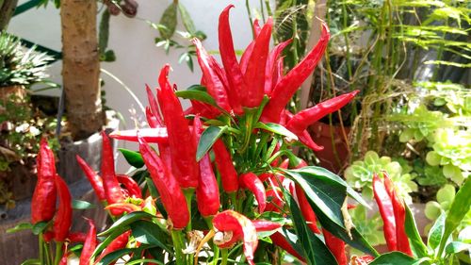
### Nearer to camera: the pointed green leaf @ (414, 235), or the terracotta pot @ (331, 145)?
pointed green leaf

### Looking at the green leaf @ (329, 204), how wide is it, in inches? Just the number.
1.0

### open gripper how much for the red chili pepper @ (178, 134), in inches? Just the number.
0.5

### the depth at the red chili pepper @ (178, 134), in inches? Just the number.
18.5

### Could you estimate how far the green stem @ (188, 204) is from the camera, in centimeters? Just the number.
48.4

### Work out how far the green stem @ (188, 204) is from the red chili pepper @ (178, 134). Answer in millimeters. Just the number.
46

